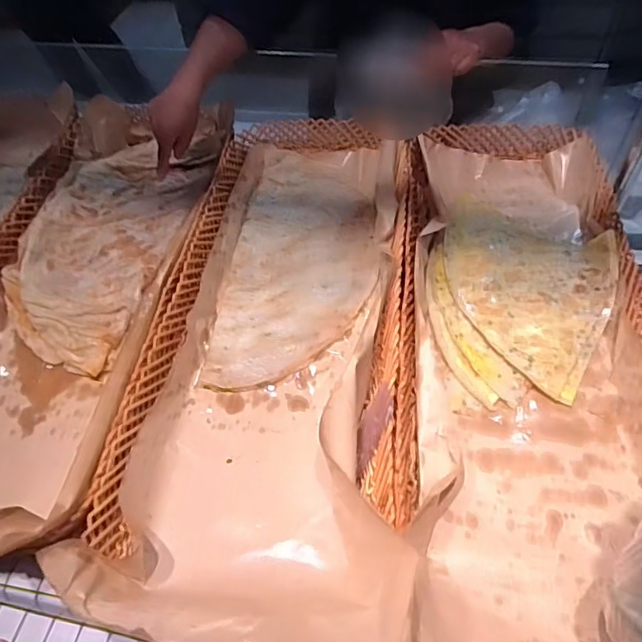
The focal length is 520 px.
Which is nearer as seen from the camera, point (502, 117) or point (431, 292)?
point (431, 292)

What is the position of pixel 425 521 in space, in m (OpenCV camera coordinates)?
(0.110, 0.210, 0.549)

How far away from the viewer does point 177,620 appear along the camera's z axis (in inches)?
17.88

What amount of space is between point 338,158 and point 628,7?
0.57 meters

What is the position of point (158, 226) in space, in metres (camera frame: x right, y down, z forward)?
(-0.263, -0.154, 0.849)

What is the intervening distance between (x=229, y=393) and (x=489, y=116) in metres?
0.68

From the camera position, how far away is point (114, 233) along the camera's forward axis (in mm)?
839

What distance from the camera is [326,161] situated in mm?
943

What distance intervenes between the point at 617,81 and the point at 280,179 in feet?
2.12

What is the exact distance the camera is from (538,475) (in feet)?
1.97

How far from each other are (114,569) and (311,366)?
1.067 ft

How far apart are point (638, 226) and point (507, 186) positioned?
24.1 centimetres

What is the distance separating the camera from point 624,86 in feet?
3.08

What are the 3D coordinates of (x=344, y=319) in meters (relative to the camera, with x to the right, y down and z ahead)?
(0.034, -0.002, 0.751)

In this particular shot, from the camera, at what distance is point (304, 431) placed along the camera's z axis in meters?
0.65

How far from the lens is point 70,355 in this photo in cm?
68.9

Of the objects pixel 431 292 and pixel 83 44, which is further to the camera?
pixel 83 44

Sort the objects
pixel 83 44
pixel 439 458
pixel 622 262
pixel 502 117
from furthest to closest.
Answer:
pixel 83 44 > pixel 502 117 > pixel 622 262 > pixel 439 458

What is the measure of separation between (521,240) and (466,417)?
0.32 meters

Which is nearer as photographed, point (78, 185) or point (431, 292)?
point (431, 292)

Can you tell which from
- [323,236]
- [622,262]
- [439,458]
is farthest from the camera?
[323,236]

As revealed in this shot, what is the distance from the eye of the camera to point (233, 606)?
0.47 m

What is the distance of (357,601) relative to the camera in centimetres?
46.4
